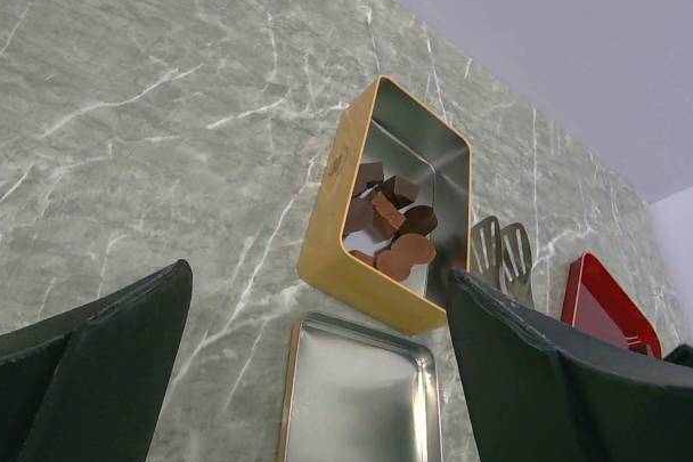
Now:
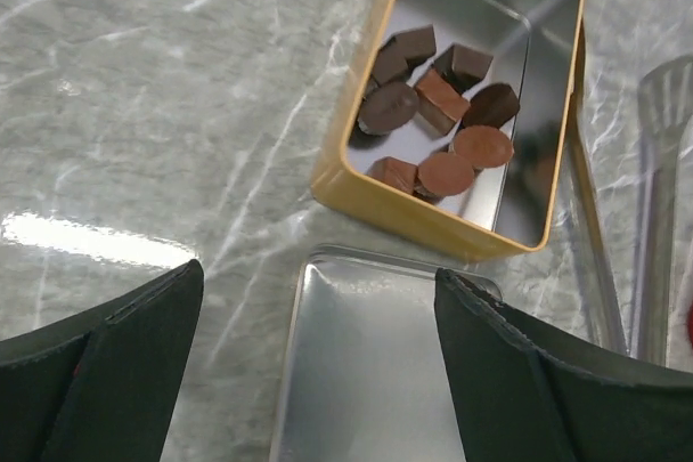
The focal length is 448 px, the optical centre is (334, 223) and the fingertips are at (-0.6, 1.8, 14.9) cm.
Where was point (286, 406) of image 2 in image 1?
[287, 444]
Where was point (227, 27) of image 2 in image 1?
[238, 144]
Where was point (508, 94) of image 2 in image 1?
[430, 213]
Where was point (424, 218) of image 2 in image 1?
[383, 292]
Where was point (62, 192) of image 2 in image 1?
[111, 255]
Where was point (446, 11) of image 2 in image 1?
[381, 153]
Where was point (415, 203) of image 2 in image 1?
[382, 277]
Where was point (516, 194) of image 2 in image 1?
[436, 286]
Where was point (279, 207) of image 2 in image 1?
[276, 282]
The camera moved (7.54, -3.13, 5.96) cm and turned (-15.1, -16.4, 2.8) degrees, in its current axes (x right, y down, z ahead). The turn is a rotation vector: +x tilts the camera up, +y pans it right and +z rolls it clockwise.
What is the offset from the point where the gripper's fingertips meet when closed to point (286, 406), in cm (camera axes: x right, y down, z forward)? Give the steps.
Same point in image 1: (287, 444)
Lens distortion: small
Corrected for the turn = (287, 444) rotated by (15.1, 16.4, -2.8) degrees = (423, 312)
Disparity in x = 423 - 286 = 137 px
Pixels from centre = 423 - 334 = 89 px
Depth = (focal length * move right - pixels from centre * move ahead) / disparity = (448 * 7.54 - 89 * 5.96) / 137 = (3377.92 - 530.44) / 137 = 2847.48 / 137 = 20.8 cm
Right of the camera = (x - centre x) * depth / focal length = (286 - 334) * 20.8 / 448 = -2.2 cm
Down from the camera = (y - centre y) * depth / focal length = (406 - 223) * 20.8 / 448 = 8.5 cm
Offset = (right, down, depth) - fingertips = (-2.2, 8.5, 20.8) - (-0.6, 1.8, 14.9) = (-1.6, 6.7, 5.9) cm
If I closed now, would that point be between the fingertips? no
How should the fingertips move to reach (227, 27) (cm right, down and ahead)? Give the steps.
Same point in image 1: (238, 144)
Lens distortion: small
Corrected for the turn = (238, 144) rotated by (15.1, 16.4, -2.8) degrees = (359, 18)
Disparity in x = 359 - 227 = 132 px
Pixels from centre = 359 - 334 = 25 px
Depth = (focal length * move right - pixels from centre * move ahead) / disparity = (448 * 7.54 - 25 * 5.96) / 132 = (3377.92 - 149) / 132 = 3228.92 / 132 = 24.5 cm
Right of the camera = (x - centre x) * depth / focal length = (227 - 334) * 24.5 / 448 = -5.9 cm
Down from the camera = (y - centre y) * depth / focal length = (27 - 223) * 24.5 / 448 = -10.7 cm
Offset = (right, down, depth) - fingertips = (-5.9, -10.7, 24.5) - (-0.6, 1.8, 14.9) = (-5.3, -12.5, 9.6) cm
If I closed now, would that point be between the fingertips? no
